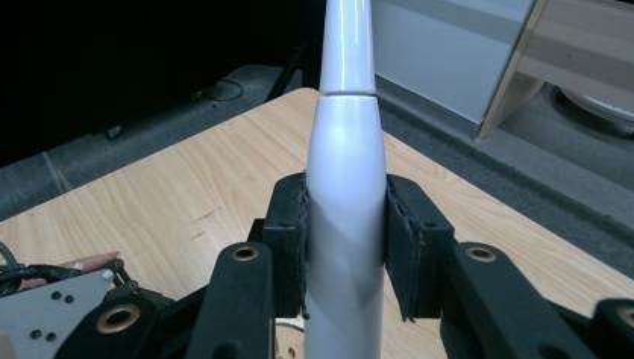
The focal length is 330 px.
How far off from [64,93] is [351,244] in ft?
4.65

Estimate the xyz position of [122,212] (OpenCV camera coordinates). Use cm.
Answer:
(-23.3, 4.0, 39.1)

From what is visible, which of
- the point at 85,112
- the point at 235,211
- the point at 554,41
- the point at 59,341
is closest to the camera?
the point at 59,341

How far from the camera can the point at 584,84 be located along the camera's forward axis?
1074 millimetres

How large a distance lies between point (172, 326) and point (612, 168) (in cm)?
171.7

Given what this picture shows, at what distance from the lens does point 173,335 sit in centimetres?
6.3

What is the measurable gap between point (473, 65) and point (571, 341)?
1.43 m

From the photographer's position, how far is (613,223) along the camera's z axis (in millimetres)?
1118

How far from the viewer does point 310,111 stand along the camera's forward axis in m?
0.54

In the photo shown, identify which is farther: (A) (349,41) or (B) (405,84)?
(B) (405,84)

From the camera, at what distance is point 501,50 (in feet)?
3.87

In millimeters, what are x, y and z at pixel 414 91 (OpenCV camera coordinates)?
(457, -411, 1540)

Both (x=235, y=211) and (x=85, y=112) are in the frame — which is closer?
(x=235, y=211)

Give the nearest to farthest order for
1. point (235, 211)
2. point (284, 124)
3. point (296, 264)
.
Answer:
point (296, 264) < point (235, 211) < point (284, 124)

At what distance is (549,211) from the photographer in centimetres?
115.5

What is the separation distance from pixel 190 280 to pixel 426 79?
139.5 cm

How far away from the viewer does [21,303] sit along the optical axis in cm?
17.6

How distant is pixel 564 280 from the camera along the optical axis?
1.080 ft

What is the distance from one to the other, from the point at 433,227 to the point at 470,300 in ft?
0.06

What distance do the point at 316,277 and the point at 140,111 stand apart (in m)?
1.51

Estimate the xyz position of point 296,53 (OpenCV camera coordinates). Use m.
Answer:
(-0.093, -0.568, 1.488)

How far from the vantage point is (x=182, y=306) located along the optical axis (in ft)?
0.21

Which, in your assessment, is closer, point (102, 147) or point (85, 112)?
point (85, 112)
